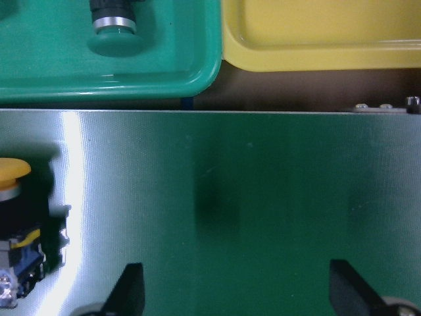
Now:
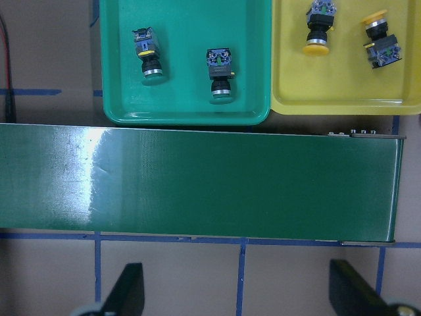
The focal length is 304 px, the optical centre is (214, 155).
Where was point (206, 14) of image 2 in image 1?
out of view
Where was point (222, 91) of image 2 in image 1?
[113, 21]
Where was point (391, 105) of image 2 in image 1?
out of view
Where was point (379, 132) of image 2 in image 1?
out of view
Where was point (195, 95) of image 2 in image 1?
[71, 41]
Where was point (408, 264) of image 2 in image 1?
out of view
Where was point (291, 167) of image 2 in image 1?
[267, 188]
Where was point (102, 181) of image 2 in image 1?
out of view
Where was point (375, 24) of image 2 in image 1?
out of view
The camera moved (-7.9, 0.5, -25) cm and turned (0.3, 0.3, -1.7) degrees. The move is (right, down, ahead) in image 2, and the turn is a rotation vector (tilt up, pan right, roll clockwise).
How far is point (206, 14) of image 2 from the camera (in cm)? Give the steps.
In image 1: out of view, so can't triangulate
Depth by eye ≈ 47.2 cm
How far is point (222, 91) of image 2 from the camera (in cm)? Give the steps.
In image 1: (113, 21)
Lens distortion: small
Corrected for the turn = (113, 21) rotated by (-0.3, -0.3, 1.7) degrees = (115, 20)
Shift in x = 115 − 222 = -107 px
Pixels from centre = 115 − 214 = -99 px
Depth = (focal length × move right − pixels from centre × move ahead) / shift = (304 × (-7.9) − (-99) × (-25)) / (-107) = (-2401.6 − 2475) / (-107) = -4876.6 / (-107) = 45.6 cm
